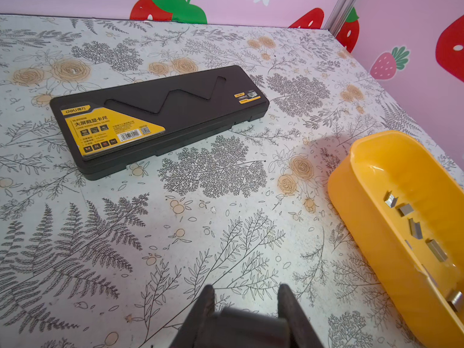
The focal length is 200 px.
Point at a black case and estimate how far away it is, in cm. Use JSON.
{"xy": [160, 115], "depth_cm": 23.5}
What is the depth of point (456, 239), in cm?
28.1
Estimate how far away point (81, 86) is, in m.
0.252
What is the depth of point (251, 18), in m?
0.484
